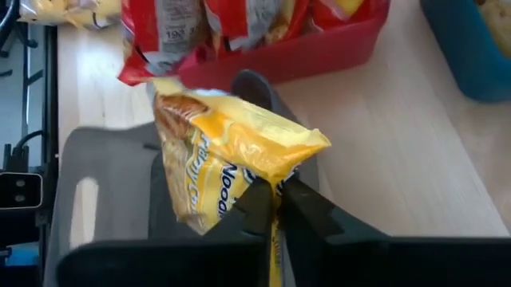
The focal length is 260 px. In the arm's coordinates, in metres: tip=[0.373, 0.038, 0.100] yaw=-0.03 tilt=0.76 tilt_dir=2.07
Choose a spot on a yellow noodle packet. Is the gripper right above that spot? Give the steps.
Yellow noodle packet: at (231, 155)
Spot straight below the gripper: (326, 200)
Gap right in the image ≈ -0.011 m
Gap up in the image ≈ 0.011 m
Image right, in the arm's axes = (cos(yaw), sin(yaw)) = (cos(-0.03), sin(-0.03)) = (1.000, -0.030)
Image up, in the arm's axes = (-sin(yaw), cos(yaw)) = (0.030, 1.000)
Move = gap right * image right + gap up * image up = -0.011 * (1.000, -0.030) + 0.011 * (0.030, 1.000) = (-0.011, 0.011) m
Goal = tip + move = (0.373, 0.038) + (-0.011, 0.011) = (0.362, 0.049) m
Length of the move = sqrt((-0.011)^2 + 0.011^2) = 0.016 m
Lined up (within 0.02 m)? 0.016 < 0.02, so yes
